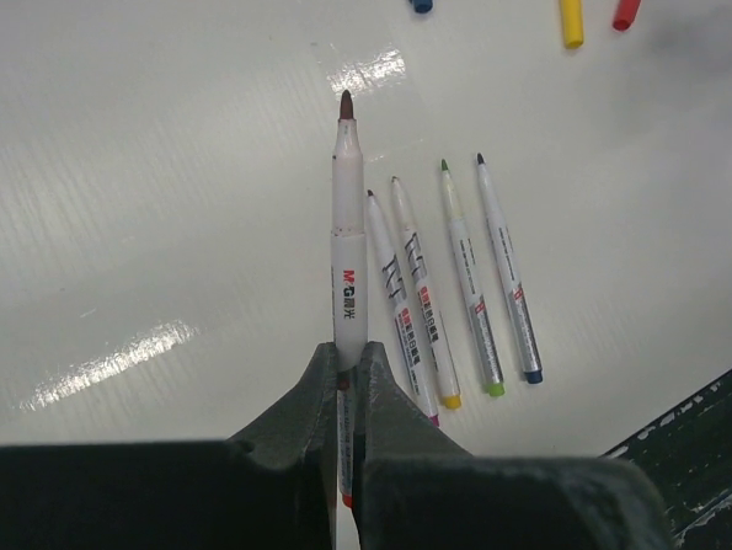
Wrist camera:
| sensor-to-whitish pen at (x=347, y=244) distance | 5 in. |
| point (x=721, y=482) depth from viewpoint | 11 in. |
| camera range to point (x=181, y=338) | 9 in. |
| range to point (x=492, y=354) | 10 in. |
| real distance point (x=532, y=37) to the whitish pen at (x=347, y=244) | 10 in. |
| range point (x=492, y=354) to point (x=181, y=338) | 6 in. |
